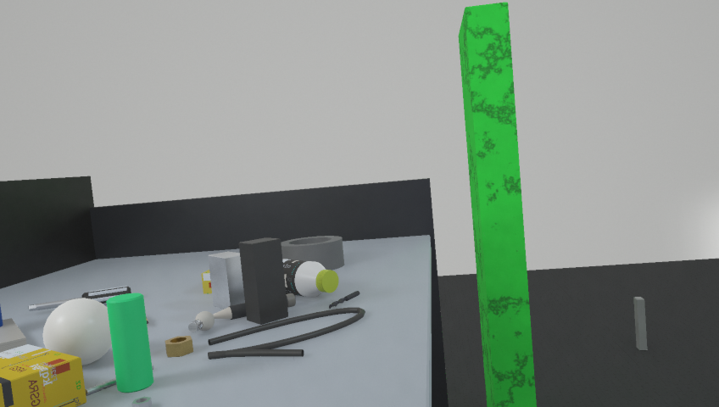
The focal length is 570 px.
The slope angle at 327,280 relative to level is 89 deg.
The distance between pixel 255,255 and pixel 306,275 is 4.7 inches.
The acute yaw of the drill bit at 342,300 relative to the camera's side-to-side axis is 60 deg.
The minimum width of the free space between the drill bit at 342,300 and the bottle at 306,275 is 0.8 inches.
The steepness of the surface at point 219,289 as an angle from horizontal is 90 deg.
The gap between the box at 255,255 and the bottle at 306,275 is 2.3 inches.
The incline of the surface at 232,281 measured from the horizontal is 89 deg.
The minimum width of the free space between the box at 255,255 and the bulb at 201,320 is 1.6 inches.
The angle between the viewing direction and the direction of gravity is 86 deg.
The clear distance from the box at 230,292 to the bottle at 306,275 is 1.8 inches.
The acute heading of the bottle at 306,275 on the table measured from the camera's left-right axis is 44 deg.
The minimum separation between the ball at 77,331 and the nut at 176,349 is 2.0 inches.
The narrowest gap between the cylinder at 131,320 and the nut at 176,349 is 2.3 inches.
